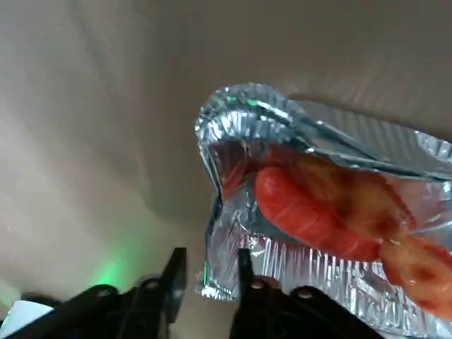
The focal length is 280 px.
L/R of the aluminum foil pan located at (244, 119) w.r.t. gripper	right
